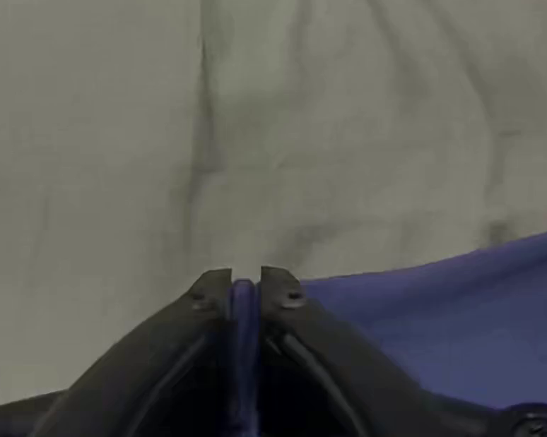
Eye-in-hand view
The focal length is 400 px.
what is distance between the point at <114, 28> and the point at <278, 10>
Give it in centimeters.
About 13.3 centimeters.
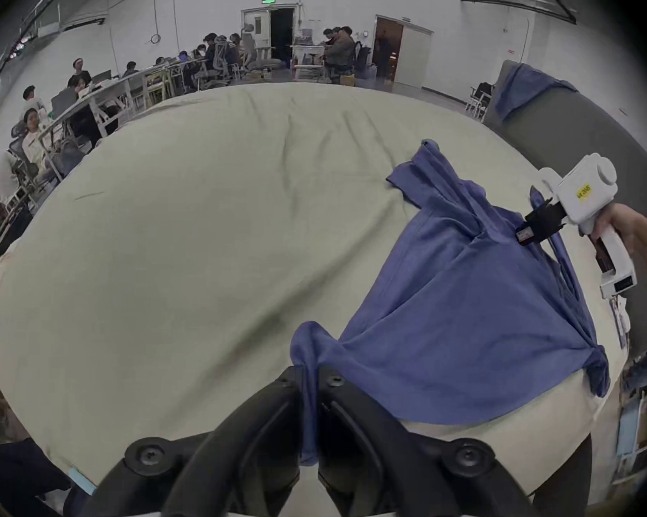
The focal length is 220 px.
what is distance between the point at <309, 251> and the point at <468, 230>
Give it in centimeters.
About 23.2 centimeters.
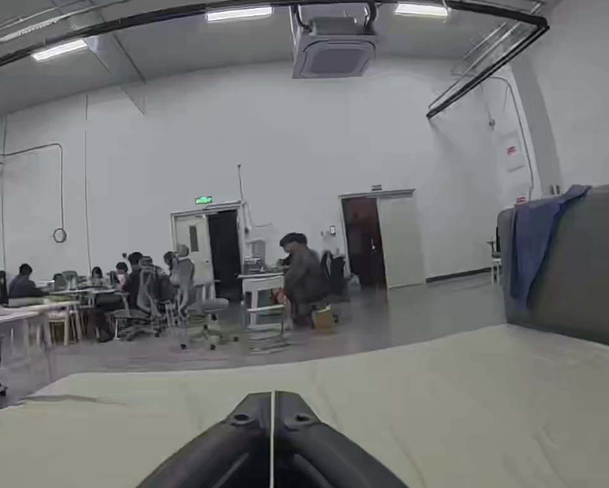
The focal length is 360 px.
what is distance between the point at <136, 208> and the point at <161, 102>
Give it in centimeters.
About 242.7 centimeters.
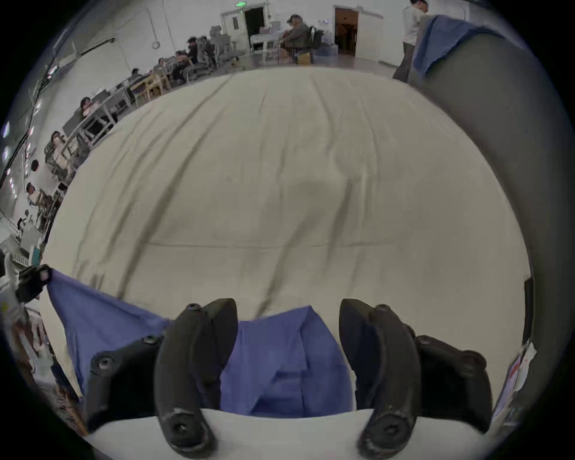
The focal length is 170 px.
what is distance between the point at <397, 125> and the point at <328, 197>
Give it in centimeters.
About 29.4 centimeters.
